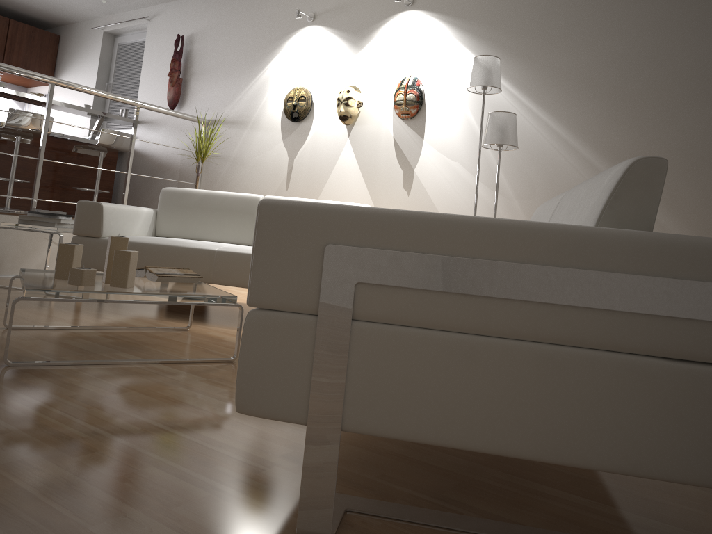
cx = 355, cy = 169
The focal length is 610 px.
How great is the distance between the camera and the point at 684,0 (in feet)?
11.8

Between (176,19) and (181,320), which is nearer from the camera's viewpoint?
(181,320)

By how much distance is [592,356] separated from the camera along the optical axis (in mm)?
1000

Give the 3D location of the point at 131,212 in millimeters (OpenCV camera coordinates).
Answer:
(-1400, 267, 3801)

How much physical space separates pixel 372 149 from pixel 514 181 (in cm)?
118

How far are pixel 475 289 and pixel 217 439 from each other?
0.83 metres

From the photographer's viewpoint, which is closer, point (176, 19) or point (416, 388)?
point (416, 388)

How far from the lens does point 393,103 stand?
4663 millimetres

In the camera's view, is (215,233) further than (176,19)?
No

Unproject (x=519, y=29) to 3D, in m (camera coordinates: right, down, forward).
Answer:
(1.12, -0.96, 4.16)

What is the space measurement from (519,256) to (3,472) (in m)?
1.08

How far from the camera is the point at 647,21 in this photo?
3695mm

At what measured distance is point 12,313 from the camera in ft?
6.49

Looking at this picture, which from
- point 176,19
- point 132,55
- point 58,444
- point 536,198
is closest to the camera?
point 58,444

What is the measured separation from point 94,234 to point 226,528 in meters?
2.75

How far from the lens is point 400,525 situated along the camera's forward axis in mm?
1130

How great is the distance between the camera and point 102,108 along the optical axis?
7.14 m

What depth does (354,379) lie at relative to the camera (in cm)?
106

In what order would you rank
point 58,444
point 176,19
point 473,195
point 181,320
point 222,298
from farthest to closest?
1. point 176,19
2. point 473,195
3. point 181,320
4. point 222,298
5. point 58,444

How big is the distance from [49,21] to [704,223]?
7.43 meters

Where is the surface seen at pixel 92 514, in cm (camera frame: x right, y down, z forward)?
(-46, 60, 106)

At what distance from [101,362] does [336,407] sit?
1372 mm

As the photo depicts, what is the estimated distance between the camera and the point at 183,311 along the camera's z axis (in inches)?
139
